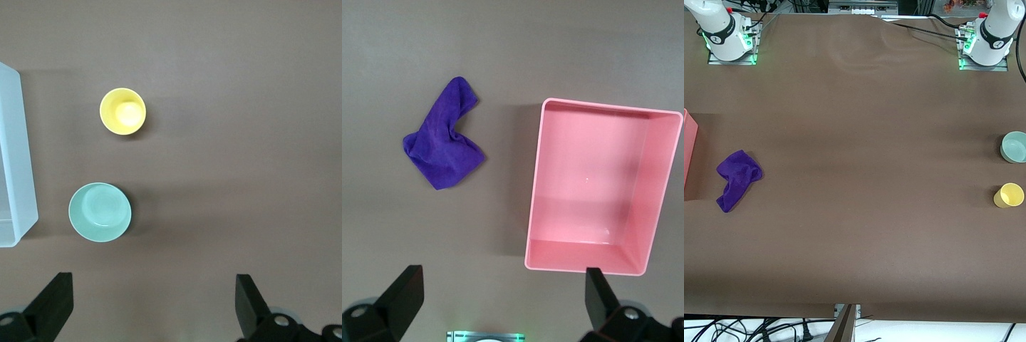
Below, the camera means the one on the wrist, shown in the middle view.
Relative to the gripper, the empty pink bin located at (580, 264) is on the right.
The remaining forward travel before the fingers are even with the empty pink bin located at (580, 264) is 0.369 meters.
